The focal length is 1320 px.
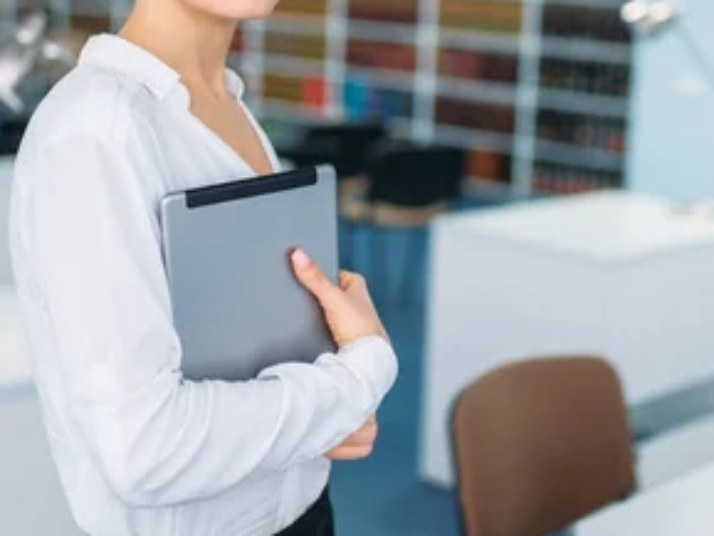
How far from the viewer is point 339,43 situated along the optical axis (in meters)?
10.1

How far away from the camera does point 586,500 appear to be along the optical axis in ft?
8.46

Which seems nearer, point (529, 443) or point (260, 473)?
point (260, 473)

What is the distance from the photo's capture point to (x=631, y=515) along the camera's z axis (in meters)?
1.93

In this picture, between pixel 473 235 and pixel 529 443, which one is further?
pixel 473 235

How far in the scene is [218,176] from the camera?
3.92 ft

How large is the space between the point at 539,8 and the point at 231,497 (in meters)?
8.03

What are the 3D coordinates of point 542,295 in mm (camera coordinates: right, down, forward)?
(533, 77, 3813)

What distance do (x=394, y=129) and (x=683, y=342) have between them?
234 inches

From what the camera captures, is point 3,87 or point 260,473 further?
point 3,87

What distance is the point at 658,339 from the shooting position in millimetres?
3926

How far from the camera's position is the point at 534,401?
252 centimetres

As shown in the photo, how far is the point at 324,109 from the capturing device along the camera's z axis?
10.2 m

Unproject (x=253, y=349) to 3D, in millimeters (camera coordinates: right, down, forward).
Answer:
(-92, 72, 1185)

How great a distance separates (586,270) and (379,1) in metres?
6.39

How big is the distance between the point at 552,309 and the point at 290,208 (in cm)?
266

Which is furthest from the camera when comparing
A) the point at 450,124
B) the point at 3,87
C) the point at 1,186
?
the point at 450,124

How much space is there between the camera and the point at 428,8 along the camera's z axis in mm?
9474

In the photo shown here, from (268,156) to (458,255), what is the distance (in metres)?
2.67

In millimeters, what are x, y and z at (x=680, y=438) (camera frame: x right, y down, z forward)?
(974, 511, 4009)

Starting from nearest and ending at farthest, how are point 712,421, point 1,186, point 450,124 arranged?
point 712,421 → point 1,186 → point 450,124

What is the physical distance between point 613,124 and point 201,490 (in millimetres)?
7921

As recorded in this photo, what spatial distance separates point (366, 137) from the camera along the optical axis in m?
7.49
